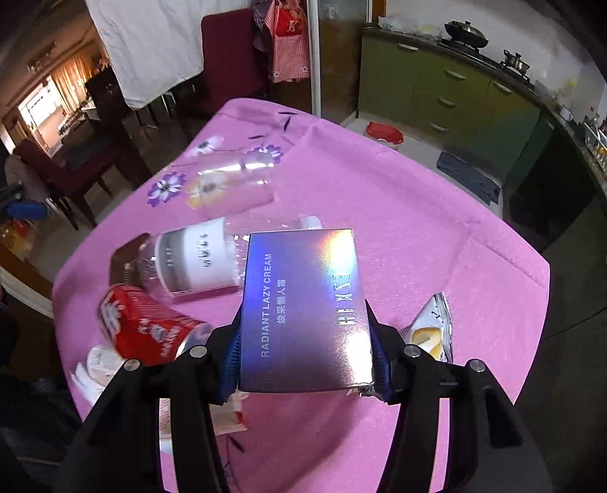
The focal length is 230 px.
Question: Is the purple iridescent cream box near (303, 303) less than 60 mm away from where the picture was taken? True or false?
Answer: False

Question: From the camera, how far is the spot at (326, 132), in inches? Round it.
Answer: 12 in

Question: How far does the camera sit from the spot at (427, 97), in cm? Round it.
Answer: 113 cm

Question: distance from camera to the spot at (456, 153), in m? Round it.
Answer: 1.32 m

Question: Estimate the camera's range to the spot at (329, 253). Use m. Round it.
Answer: 0.11 m

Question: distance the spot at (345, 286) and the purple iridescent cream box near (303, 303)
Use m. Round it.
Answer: 0.02 m

